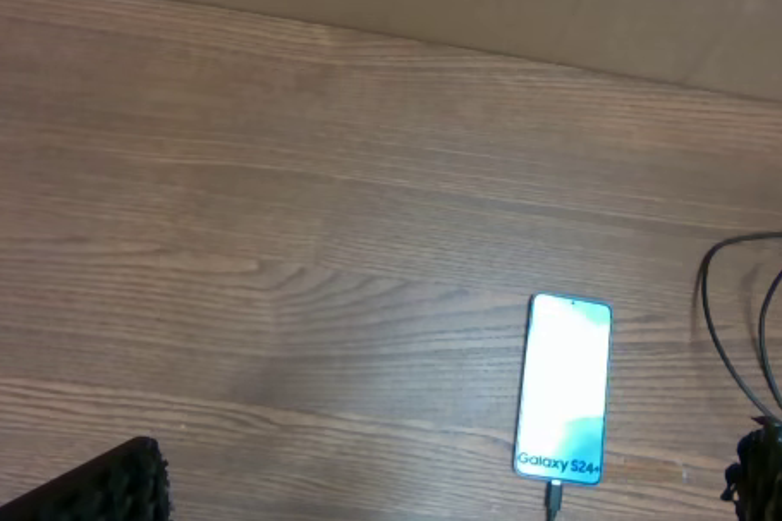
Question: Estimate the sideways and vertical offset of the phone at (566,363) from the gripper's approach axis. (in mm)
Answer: The gripper should go 114 millimeters right and 217 millimeters down.

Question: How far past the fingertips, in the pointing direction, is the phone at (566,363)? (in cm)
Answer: 33.5 centimeters forward.

